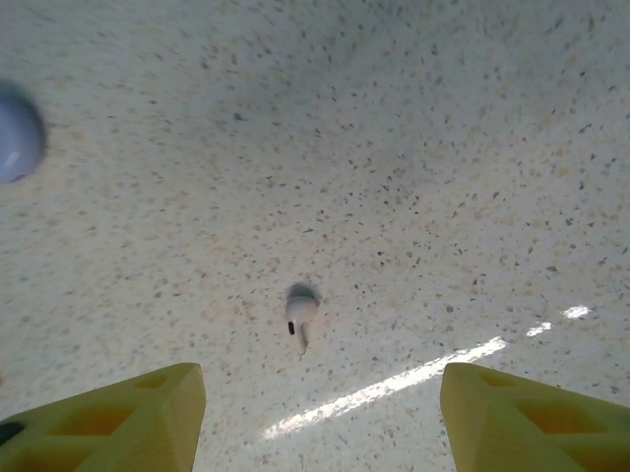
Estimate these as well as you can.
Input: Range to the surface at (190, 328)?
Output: approx. 220 millimetres
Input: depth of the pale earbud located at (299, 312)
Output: approx. 197 millimetres
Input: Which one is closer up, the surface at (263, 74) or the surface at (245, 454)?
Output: the surface at (263, 74)
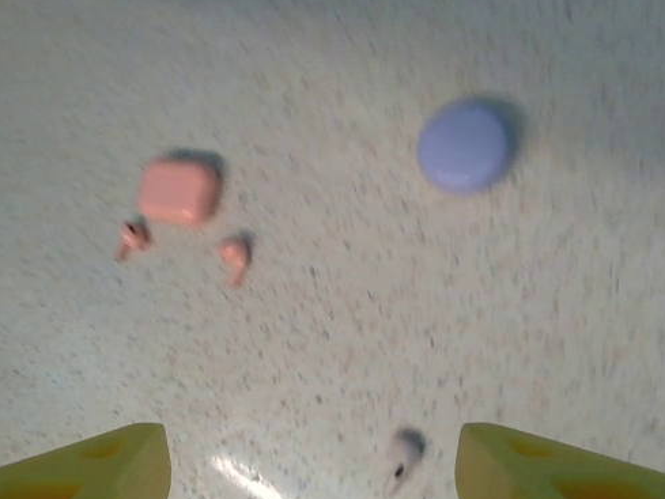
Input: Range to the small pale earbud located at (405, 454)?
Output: approx. 281 millimetres
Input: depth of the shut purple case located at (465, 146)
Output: approx. 279 millimetres
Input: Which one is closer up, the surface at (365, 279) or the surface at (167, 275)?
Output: the surface at (365, 279)
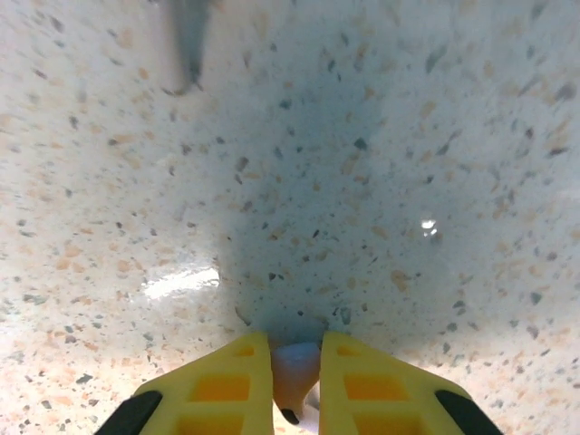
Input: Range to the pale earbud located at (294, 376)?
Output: approx. 85 millimetres
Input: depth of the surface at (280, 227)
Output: approx. 82 millimetres
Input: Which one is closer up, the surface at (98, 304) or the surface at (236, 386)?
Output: the surface at (236, 386)
